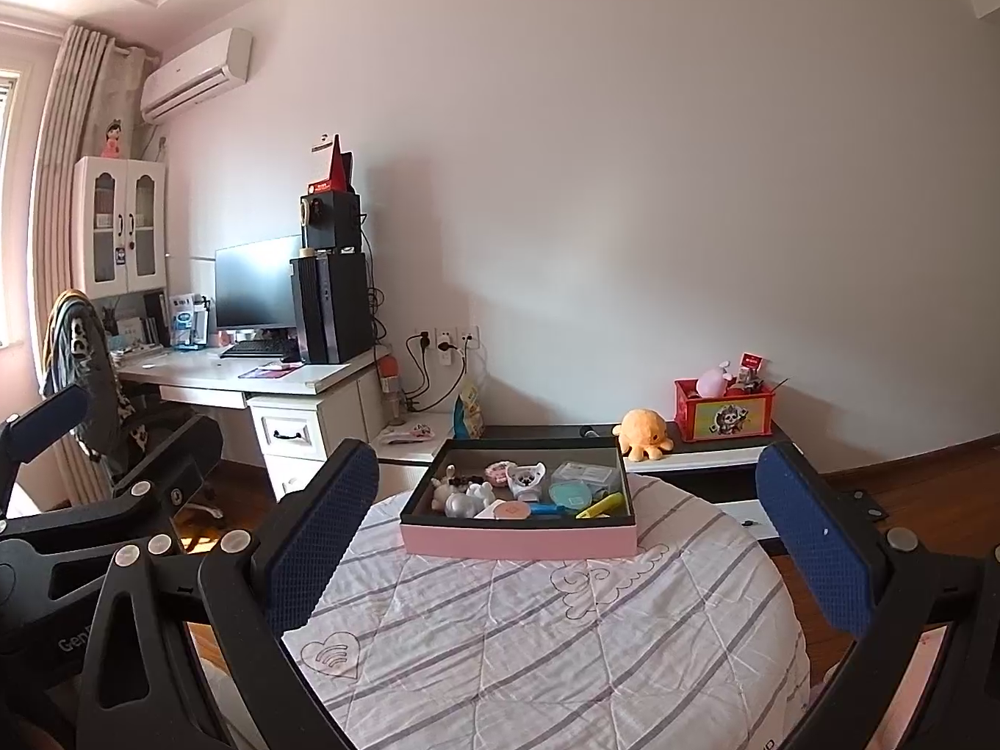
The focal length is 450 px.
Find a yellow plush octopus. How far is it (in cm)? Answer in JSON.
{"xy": [639, 435], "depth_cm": 139.1}
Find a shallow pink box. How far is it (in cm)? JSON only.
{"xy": [427, 534], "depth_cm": 48.0}
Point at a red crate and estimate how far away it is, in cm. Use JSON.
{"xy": [741, 415], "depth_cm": 144.7}
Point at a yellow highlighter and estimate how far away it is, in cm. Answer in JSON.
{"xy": [610, 501], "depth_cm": 55.6}
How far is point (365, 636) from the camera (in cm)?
33.0
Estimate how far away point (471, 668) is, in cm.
30.6
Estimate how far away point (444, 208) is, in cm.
163.3
